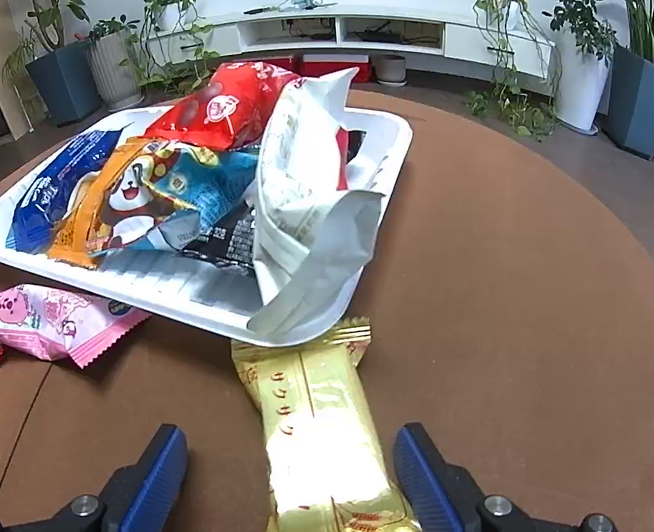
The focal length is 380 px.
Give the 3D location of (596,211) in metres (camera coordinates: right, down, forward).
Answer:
(0.192, -0.047, 0.220)

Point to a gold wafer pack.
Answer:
(329, 461)

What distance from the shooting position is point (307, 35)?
5.969 ft

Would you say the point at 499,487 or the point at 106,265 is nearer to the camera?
the point at 499,487

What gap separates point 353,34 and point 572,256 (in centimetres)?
201.6

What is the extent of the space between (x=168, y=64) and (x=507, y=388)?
2.261 metres

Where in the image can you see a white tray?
[388, 148]

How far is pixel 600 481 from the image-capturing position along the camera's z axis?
0.322 feet

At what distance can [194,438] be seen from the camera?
0.120 metres

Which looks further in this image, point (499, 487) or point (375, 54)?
point (375, 54)

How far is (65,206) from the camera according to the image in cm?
22.6

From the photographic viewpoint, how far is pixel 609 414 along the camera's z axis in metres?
0.118

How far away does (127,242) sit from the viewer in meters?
0.178

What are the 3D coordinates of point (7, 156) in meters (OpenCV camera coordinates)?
(-2.122, -0.878, 1.853)

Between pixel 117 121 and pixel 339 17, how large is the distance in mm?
1748

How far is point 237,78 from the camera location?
0.697 ft

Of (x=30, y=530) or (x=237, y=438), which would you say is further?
(x=237, y=438)

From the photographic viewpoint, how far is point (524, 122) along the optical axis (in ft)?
4.910

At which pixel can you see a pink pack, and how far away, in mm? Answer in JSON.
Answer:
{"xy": [52, 323], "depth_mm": 139}

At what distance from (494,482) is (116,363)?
158mm
